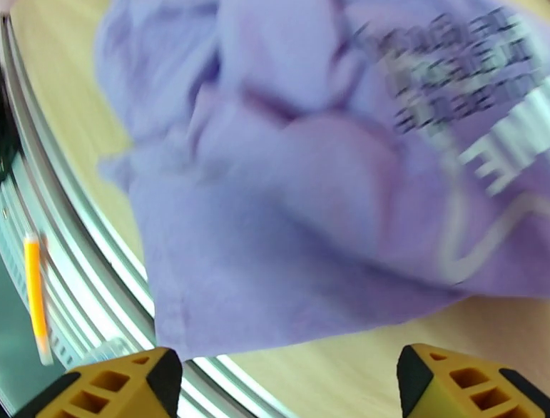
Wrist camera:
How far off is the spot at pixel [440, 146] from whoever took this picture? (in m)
About 0.152 m.
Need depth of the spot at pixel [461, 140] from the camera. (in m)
About 0.150 m.
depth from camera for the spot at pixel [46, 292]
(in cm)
About 20.1 cm.
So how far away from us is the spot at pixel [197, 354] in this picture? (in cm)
About 18.0 cm.
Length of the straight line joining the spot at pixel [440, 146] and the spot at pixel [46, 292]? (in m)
About 0.328 m.
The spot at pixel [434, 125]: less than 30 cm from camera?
Yes.
